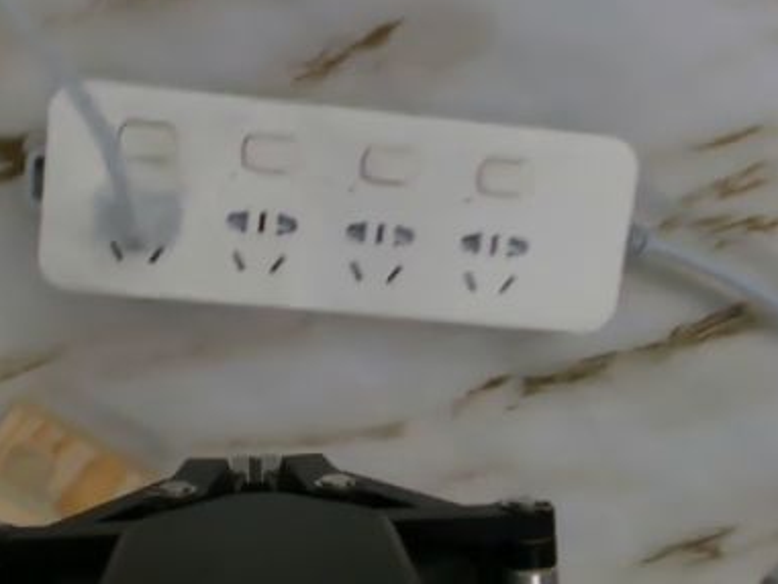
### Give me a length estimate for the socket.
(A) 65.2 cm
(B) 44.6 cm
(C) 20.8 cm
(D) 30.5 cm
C

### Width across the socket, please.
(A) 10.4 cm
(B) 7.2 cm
B

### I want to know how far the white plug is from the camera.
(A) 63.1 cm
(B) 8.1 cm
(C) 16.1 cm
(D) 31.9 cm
D

